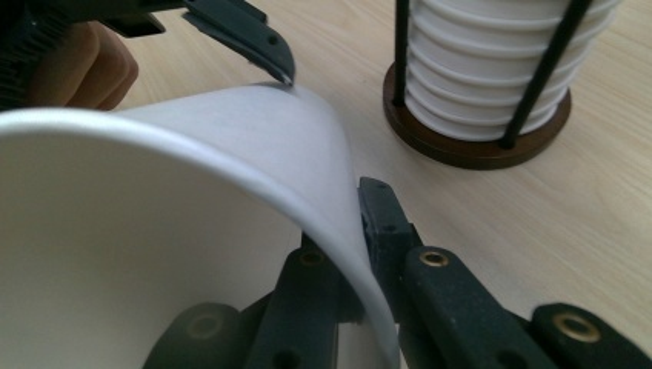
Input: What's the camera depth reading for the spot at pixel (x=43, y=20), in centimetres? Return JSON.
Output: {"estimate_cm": 9.9}
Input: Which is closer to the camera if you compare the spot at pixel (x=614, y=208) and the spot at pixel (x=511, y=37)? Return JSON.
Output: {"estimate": "spot at pixel (x=511, y=37)"}
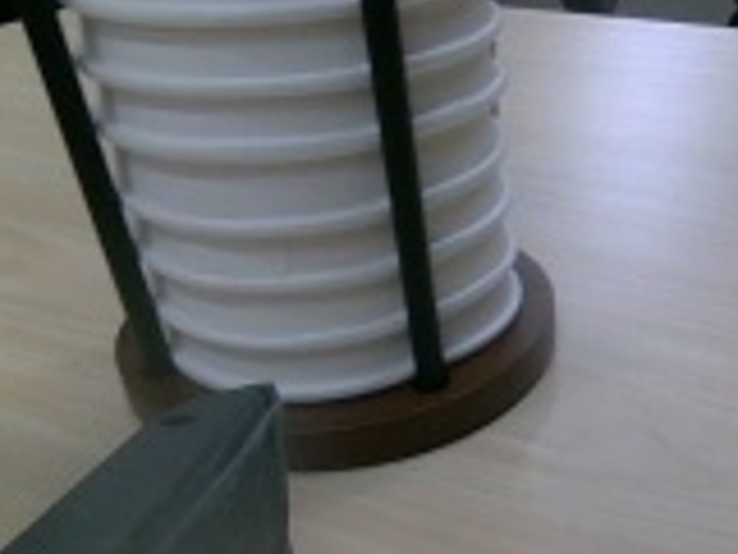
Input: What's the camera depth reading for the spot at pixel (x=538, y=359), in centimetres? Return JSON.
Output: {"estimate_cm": 23.6}
